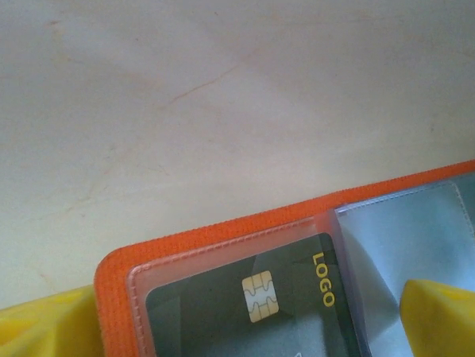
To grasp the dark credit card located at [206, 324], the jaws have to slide left.
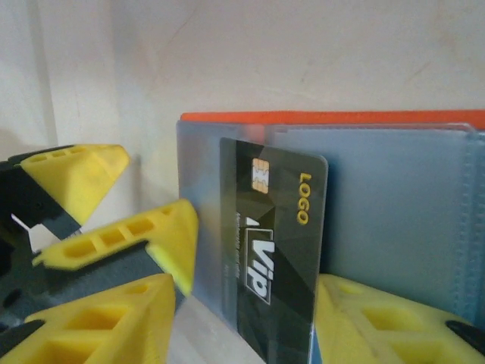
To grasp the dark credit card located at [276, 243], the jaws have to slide right.
